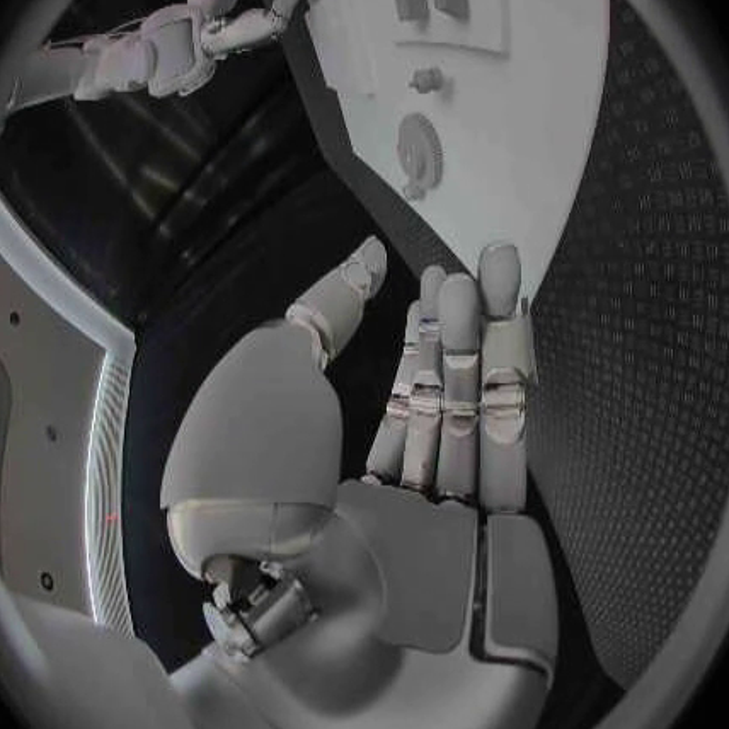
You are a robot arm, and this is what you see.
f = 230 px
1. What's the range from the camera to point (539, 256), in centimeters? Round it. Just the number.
12
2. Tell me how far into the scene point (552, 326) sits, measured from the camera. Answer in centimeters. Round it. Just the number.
14
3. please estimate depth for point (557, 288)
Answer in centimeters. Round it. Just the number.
12
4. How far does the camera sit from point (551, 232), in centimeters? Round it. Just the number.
10
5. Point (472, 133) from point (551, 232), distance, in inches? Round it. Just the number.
3
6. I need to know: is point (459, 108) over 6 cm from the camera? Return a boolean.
true
